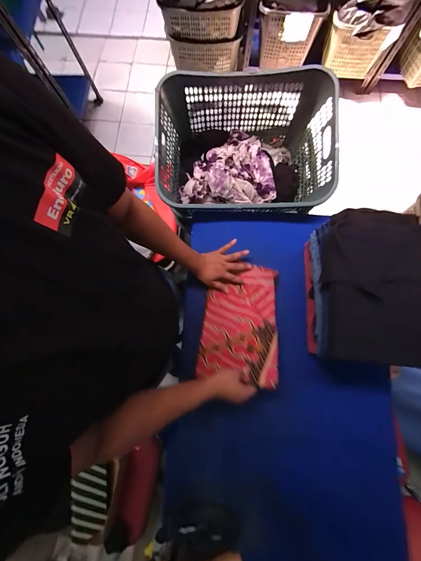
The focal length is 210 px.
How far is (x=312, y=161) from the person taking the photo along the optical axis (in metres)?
0.76

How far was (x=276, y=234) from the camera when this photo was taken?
2.723 feet

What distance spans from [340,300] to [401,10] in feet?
6.00

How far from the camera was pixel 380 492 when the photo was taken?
0.59m

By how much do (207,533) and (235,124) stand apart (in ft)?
4.26

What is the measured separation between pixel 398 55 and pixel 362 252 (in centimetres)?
199.1

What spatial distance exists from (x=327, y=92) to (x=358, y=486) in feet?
3.89

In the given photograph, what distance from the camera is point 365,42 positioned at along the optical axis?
1304 mm

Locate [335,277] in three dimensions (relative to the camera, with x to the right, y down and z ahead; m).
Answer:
(0.289, -0.007, 0.491)

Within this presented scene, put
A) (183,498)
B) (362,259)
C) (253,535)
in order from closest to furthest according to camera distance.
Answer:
(362,259), (253,535), (183,498)

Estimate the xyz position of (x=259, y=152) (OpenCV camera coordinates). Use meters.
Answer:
(0.188, -0.484, 0.810)

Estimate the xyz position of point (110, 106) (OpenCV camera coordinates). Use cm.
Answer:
(-79.9, -138.4, 169.8)

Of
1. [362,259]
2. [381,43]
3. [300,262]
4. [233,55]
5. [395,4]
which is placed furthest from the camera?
[233,55]

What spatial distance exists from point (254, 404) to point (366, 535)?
39.9 centimetres

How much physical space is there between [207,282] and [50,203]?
0.47m

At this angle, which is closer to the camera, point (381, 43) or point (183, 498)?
point (183, 498)

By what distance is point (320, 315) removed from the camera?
54.2 centimetres

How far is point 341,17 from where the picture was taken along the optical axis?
1.25 meters

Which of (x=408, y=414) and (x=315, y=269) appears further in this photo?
(x=408, y=414)

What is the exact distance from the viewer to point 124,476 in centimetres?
79.9

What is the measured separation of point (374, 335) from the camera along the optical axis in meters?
0.46

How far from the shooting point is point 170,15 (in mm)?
1305
